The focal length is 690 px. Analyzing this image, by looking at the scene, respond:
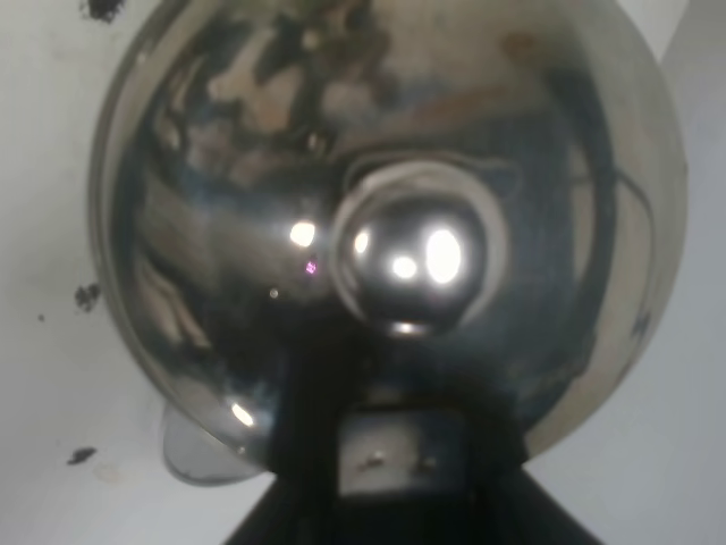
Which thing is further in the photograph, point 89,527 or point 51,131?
point 89,527

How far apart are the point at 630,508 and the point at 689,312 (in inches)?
5.40

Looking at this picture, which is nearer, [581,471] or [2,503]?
[2,503]

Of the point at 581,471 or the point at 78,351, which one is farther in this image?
the point at 581,471

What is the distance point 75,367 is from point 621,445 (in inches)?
12.95

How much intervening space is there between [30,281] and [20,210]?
0.03m

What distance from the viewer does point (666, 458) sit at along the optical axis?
1.357ft

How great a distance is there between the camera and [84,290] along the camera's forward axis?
23.3cm

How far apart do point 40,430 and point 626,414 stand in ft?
1.08

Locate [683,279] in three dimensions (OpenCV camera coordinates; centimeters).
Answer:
(17.5, 0.4, 38.3)

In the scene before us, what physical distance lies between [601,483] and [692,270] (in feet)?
0.51

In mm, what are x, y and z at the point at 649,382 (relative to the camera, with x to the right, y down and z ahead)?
(167, 64, 411)

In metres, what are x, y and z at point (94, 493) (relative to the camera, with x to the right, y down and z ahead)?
(-0.118, 0.095, 0.303)

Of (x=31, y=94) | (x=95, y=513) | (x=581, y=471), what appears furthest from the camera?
(x=581, y=471)

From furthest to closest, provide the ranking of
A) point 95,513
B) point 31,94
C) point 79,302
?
point 95,513 → point 79,302 → point 31,94

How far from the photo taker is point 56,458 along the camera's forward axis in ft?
0.90

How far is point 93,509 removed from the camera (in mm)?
309

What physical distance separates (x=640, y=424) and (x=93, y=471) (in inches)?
12.12

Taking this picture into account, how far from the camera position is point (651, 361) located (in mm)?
407

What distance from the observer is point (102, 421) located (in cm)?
27.7

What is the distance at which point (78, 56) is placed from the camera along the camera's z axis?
18.7 centimetres

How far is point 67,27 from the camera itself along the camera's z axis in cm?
18.0

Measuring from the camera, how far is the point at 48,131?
193mm
